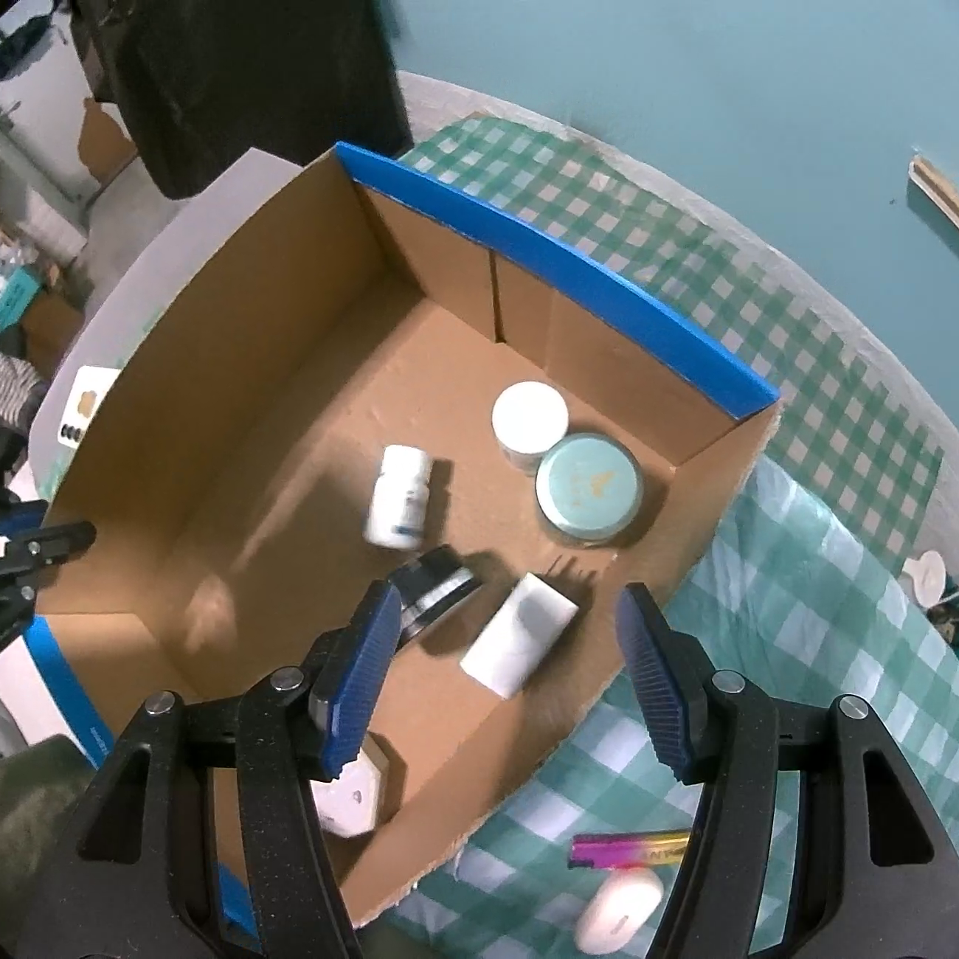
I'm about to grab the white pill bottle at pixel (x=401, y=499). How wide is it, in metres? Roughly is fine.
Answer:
The white pill bottle at pixel (x=401, y=499) has a width of 0.03 m.
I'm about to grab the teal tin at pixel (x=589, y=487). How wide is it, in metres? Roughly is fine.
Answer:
The teal tin at pixel (x=589, y=487) has a width of 0.04 m.
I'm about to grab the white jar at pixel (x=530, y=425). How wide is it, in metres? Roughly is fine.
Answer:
The white jar at pixel (x=530, y=425) has a width of 0.03 m.
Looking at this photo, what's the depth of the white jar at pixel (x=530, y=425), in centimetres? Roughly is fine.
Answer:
The white jar at pixel (x=530, y=425) appears at a camera distance of 19 cm.
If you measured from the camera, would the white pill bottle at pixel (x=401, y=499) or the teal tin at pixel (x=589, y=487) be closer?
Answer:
Between the white pill bottle at pixel (x=401, y=499) and the teal tin at pixel (x=589, y=487), the lens is nearest to the teal tin.
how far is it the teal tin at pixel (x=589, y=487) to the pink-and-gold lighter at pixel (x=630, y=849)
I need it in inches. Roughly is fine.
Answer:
A string stretched from the teal tin at pixel (x=589, y=487) to the pink-and-gold lighter at pixel (x=630, y=849) would measure 8 in.
